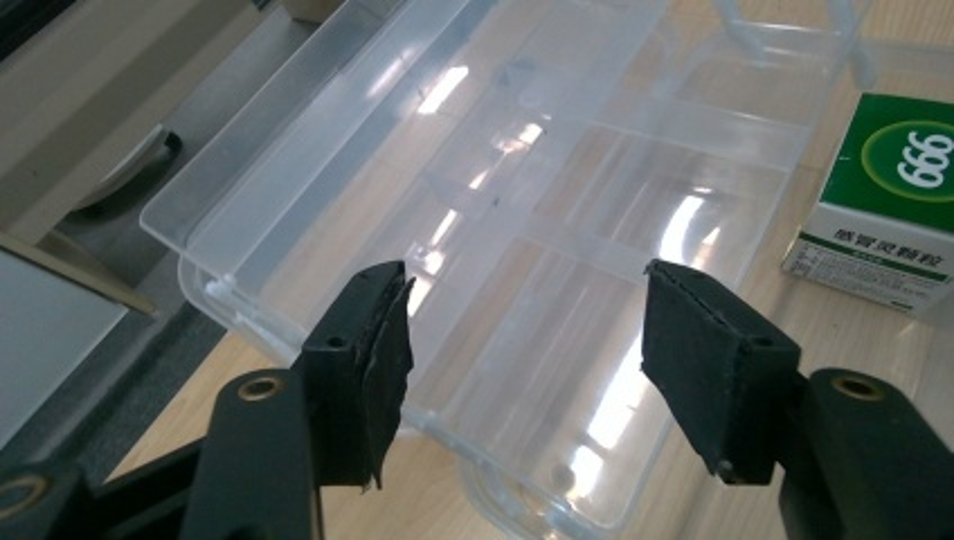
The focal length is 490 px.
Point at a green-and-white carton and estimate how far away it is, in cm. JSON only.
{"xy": [871, 246], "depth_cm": 25.8}
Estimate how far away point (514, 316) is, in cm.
36.1
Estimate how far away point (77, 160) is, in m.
1.070
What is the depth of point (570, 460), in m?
0.302
